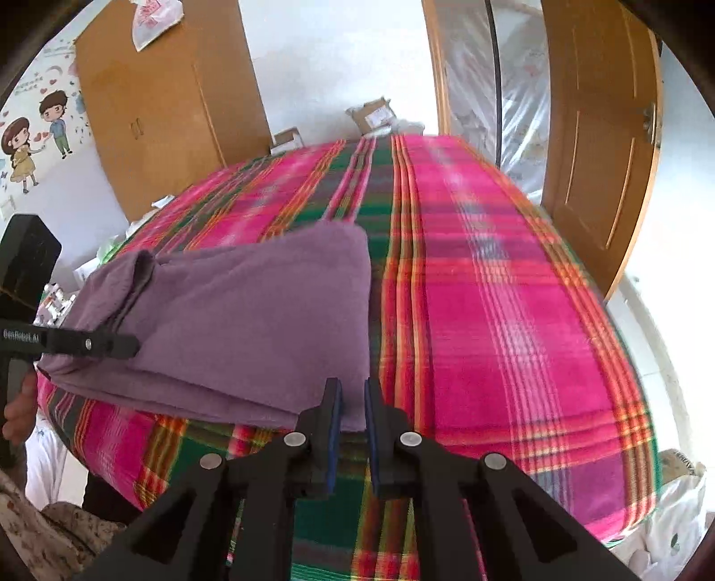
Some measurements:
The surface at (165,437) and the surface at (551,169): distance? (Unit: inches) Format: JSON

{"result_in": 85.1}

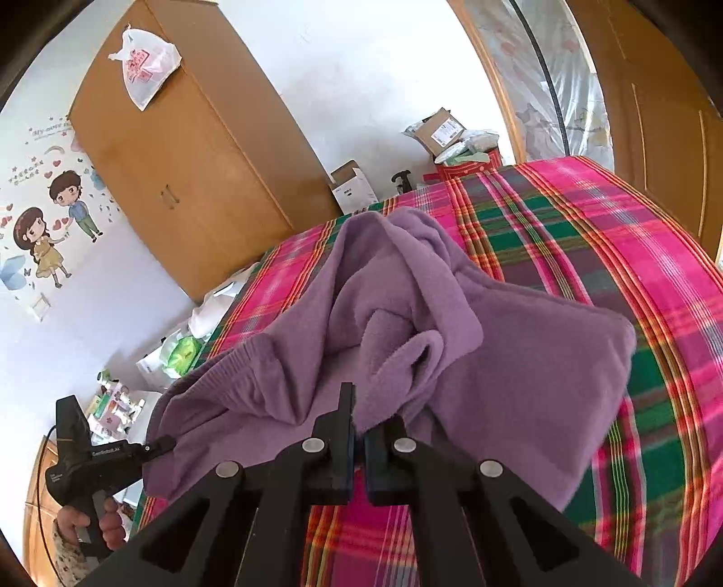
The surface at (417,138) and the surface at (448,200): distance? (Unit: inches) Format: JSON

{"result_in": 34.4}

